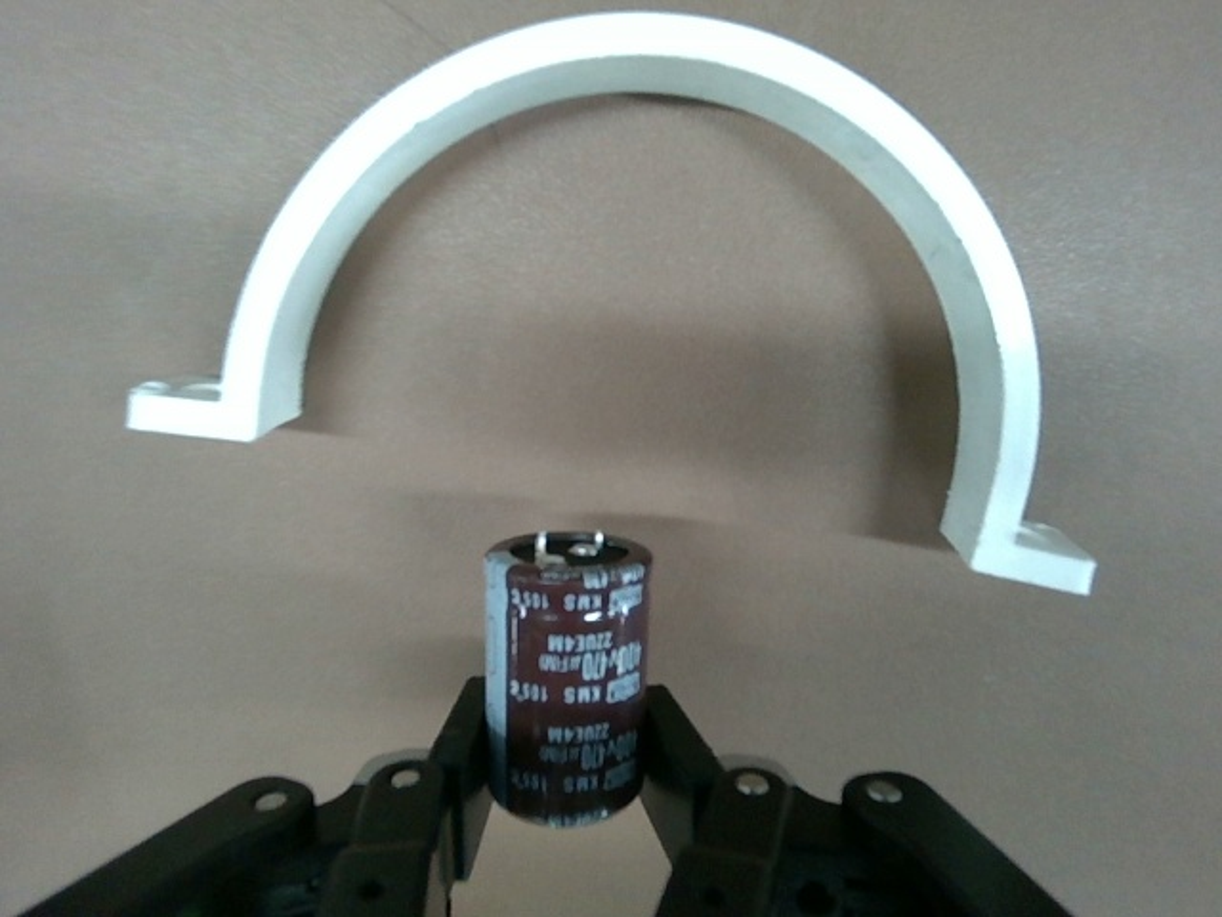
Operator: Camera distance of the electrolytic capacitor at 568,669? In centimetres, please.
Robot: Estimated at 12.3 centimetres.
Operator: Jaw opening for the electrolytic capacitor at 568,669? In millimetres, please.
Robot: 28 millimetres or so.
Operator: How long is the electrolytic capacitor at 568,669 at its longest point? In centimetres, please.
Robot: Somewhere around 5.1 centimetres.
